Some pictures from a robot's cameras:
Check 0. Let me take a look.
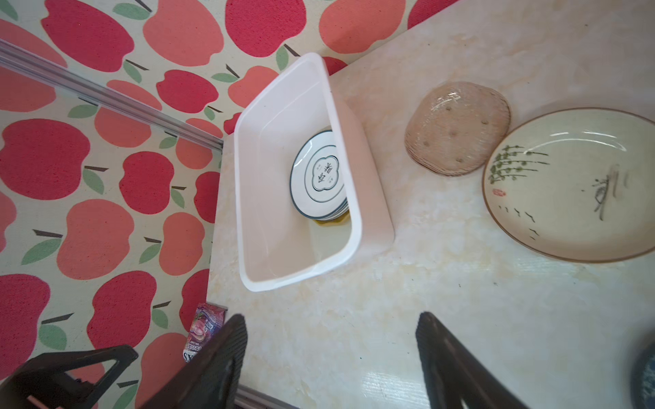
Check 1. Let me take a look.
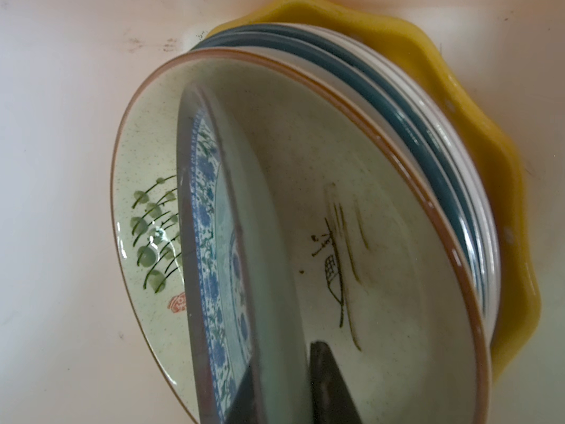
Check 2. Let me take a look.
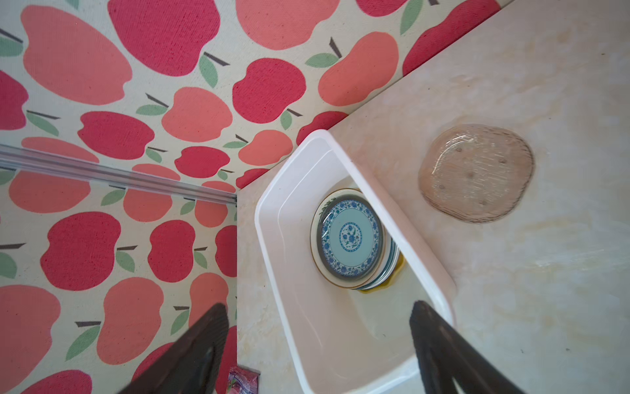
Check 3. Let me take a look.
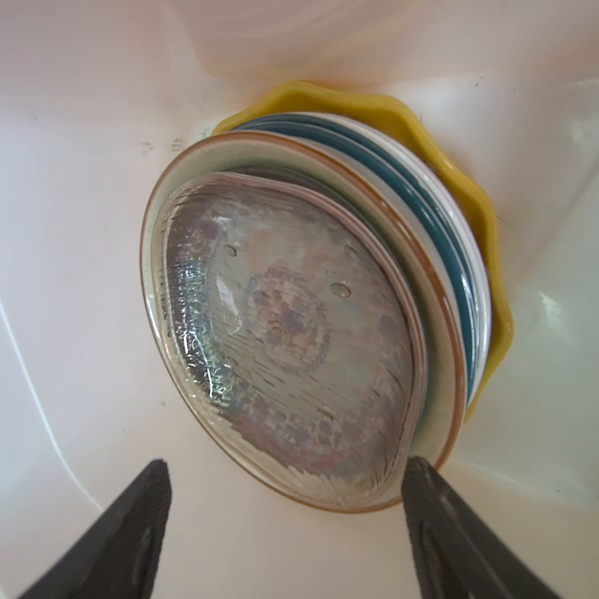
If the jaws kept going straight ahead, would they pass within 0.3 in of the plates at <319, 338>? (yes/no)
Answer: no
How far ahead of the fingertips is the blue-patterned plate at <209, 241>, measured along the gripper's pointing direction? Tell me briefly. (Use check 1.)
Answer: 2.2 in in the pointing direction.
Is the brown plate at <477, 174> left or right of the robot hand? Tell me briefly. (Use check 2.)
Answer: Should be right.
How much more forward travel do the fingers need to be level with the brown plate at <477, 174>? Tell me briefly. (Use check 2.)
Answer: Estimated 10.6 in.
